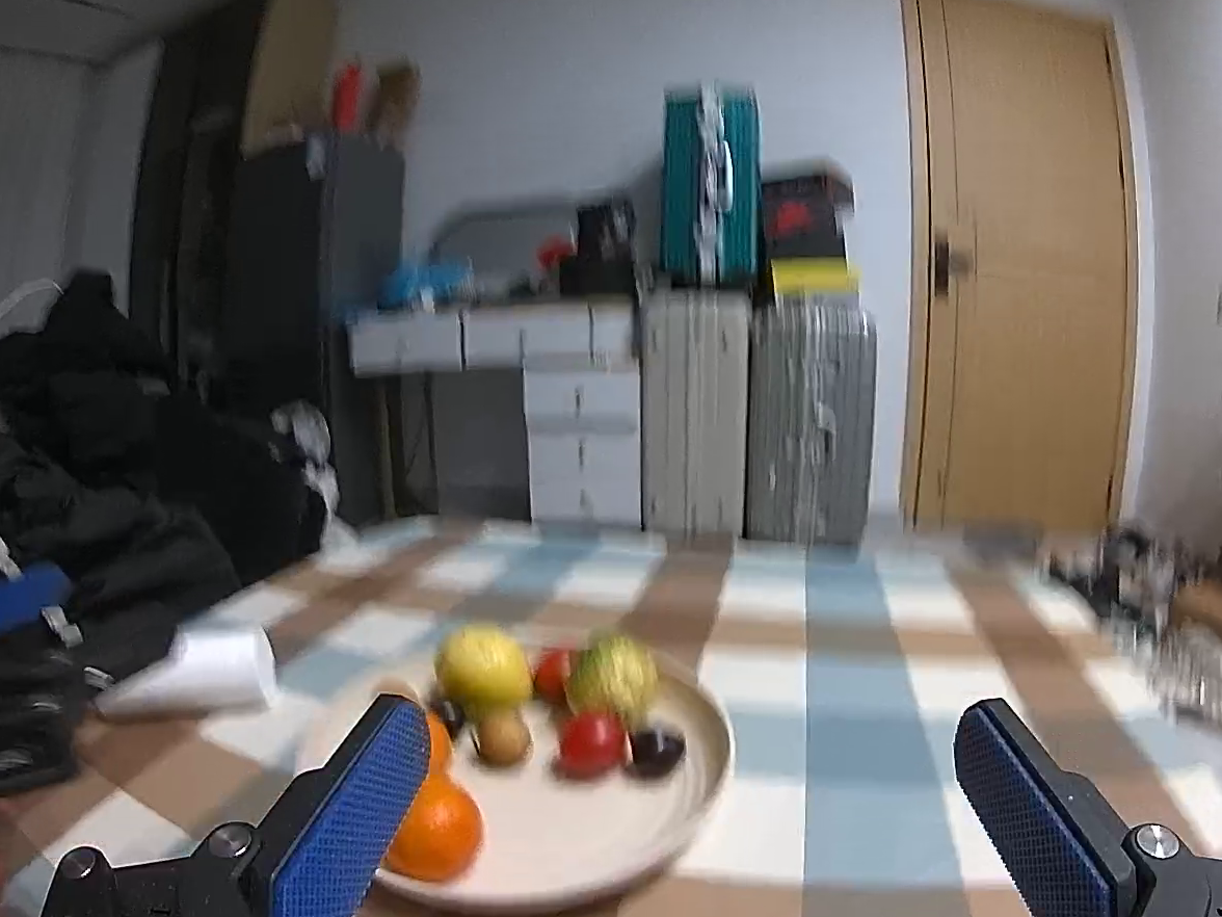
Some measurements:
In the camera view, does sliding the smaller orange at pixel (x=441, y=835) away from the white paper roll mean moving it left or right? Answer: right
With y measured upward from the image's bottom edge, which of the yellow fruit at pixel (x=481, y=665) or the smaller orange at pixel (x=441, y=835) comes first when sorting by y ascending? Answer: the smaller orange
If you tore the picture into two strips with a vertical tear separating the white paper roll from the cherry tomato at pixel (x=590, y=741), which strip would the cherry tomato at pixel (x=590, y=741) be on, the left or right strip? Answer: right
